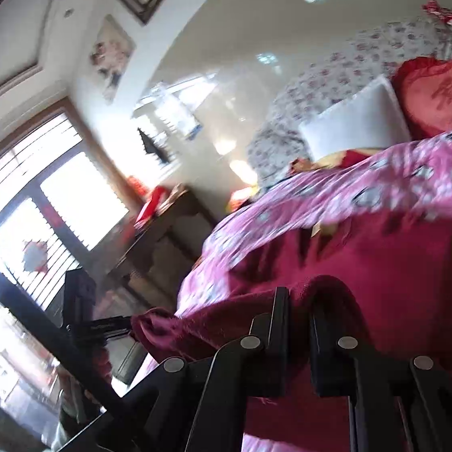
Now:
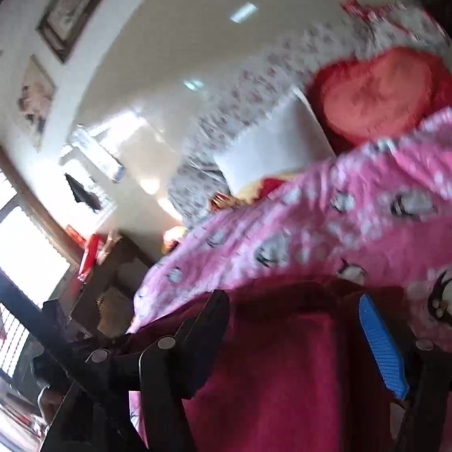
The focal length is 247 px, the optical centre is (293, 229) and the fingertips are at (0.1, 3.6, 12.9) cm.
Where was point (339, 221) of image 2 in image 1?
[420, 184]
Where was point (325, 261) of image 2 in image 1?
[409, 209]
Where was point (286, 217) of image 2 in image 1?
[377, 176]
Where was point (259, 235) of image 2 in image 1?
[352, 189]
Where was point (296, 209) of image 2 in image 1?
[384, 172]
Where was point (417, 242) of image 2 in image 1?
out of view
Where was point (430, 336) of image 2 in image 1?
out of view
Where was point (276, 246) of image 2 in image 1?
[370, 196]
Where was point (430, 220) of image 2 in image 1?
out of view
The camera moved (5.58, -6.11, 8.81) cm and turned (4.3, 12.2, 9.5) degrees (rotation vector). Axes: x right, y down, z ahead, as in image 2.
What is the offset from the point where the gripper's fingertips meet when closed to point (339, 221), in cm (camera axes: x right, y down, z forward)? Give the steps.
Same point in image 1: (420, 184)
Lens distortion: too large to triangulate
Depth by eye: about 31.6 cm
Right of the camera = (x - centre x) * depth / focal length = (339 - 293) * 31.6 / 247 = 5.9 cm
Down from the camera = (y - centre y) * depth / focal length = (221 - 229) * 31.6 / 247 = -1.0 cm
From the fingertips = (right, down, depth) - fingertips = (5.9, -1.0, 31.6) - (0.1, 3.6, 12.9) = (5.8, -4.6, 18.7) cm
Between the fingers? no
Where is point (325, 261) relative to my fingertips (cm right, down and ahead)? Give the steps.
Same point in image 1: (409, 209)
Lens distortion: too large to triangulate
Depth by eye: about 27.7 cm
Right of the camera = (x - centre x) * depth / focal length = (325 - 293) * 27.7 / 247 = 3.6 cm
Down from the camera = (y - centre y) * depth / focal length = (261 - 229) * 27.7 / 247 = 3.6 cm
From the fingertips = (right, down, depth) - fingertips = (3.6, 3.6, 27.7) - (0.1, 3.6, 12.9) = (3.5, 0.0, 14.8) cm
Between the fingers? no
